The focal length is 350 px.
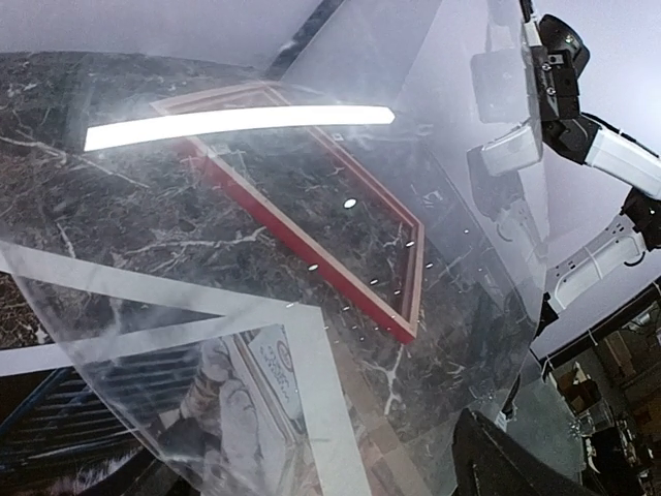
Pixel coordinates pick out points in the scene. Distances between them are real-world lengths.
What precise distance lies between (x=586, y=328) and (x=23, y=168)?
1046mm

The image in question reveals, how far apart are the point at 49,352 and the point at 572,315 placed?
939 millimetres

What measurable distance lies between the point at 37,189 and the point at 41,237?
52 millimetres

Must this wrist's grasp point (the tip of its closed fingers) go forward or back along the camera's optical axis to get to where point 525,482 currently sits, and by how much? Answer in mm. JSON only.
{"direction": "back", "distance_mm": 39}

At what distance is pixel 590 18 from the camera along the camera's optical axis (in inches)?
18.91

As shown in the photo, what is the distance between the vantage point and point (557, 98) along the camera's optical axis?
0.250 m

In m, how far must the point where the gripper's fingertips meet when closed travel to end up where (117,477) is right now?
0.059

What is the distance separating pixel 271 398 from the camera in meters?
0.259

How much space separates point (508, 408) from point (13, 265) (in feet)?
2.222

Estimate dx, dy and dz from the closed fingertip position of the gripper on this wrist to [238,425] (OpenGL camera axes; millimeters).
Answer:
(-62, -72, -135)

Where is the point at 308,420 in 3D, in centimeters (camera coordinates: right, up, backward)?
(-1.1, -13.9, -26.6)

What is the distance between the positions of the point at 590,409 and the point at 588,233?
0.475 m

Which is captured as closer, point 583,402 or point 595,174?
point 595,174

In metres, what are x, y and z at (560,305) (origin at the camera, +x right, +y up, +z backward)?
(0.389, -0.092, -0.483)

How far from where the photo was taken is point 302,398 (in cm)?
27.7

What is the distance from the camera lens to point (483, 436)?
73 mm

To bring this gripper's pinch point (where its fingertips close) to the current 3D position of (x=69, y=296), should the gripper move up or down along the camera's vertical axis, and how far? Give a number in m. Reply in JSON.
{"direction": "up", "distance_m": 0.021}

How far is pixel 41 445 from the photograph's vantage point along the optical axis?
0.441 ft

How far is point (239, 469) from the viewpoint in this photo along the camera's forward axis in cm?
20.5

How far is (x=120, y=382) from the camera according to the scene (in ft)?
0.633

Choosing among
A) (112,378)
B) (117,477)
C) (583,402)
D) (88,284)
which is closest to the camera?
(117,477)

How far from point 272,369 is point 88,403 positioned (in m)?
0.149

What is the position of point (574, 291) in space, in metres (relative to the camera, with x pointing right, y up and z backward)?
(0.406, -0.069, -0.465)

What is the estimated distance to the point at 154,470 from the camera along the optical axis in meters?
0.063

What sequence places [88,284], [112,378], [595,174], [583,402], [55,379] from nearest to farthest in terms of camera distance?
[55,379], [112,378], [88,284], [595,174], [583,402]

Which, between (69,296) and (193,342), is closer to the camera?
(69,296)

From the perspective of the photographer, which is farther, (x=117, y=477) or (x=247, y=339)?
(x=247, y=339)
